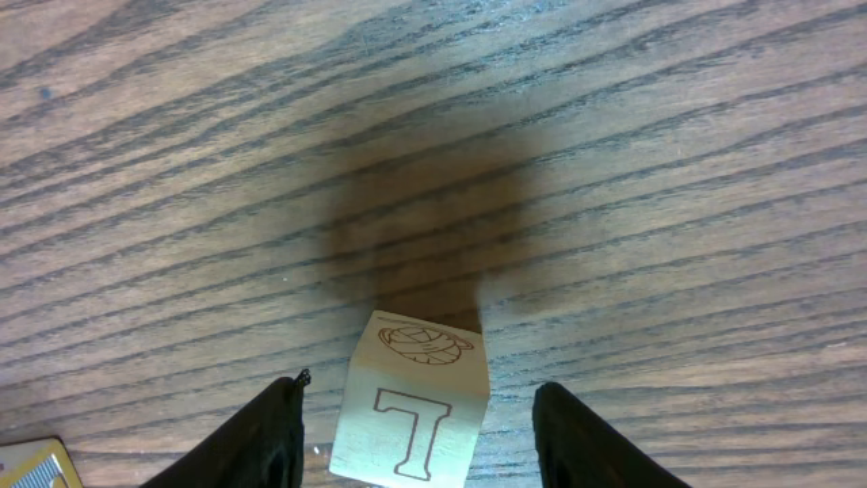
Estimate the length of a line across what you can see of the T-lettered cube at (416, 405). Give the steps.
Real size ~ 2.8 cm
Edge pixels: (344, 389), (481, 421)
Size in pixels = sqrt((481 - 344)**2 + (421 - 389)**2) = 141 px
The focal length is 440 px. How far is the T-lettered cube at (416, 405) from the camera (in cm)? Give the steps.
Depth = focal length * real size / size in pixels = 440 * 2.8 / 141 = 8.7 cm
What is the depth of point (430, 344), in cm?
10.3
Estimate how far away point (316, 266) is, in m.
0.118
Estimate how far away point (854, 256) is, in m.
0.108
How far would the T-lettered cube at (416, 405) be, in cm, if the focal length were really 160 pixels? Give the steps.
Depth = focal length * real size / size in pixels = 160 * 2.8 / 141 = 3.2 cm
